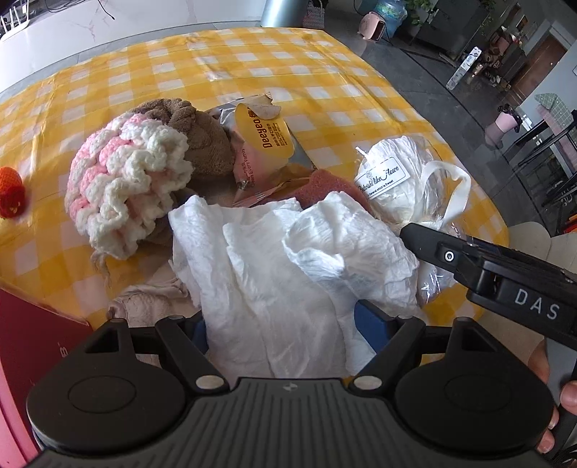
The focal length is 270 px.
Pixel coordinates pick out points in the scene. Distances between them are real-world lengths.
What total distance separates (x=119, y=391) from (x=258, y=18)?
1.839m

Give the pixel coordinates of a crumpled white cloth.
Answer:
[289,259]

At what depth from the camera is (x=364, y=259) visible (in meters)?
0.120

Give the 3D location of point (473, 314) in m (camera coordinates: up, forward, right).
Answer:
(-0.083, 0.243, 0.206)

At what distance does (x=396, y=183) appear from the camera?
146mm

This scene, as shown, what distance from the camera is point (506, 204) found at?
1158 millimetres

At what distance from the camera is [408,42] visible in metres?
1.843

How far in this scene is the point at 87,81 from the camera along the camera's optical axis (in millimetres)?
234

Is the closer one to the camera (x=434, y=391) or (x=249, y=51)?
(x=434, y=391)

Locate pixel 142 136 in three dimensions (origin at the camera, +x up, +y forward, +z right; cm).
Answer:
(5.8, 12.6, -8.3)

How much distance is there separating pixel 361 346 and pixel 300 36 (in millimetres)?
519

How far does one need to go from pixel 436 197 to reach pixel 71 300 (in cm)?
25.7

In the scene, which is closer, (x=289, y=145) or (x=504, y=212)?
(x=289, y=145)

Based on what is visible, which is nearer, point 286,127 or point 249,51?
point 286,127

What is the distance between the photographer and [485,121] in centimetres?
162.5

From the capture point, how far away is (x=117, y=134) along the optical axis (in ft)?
0.439

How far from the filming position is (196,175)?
0.180 m

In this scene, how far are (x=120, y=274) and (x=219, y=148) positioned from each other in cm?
12.0
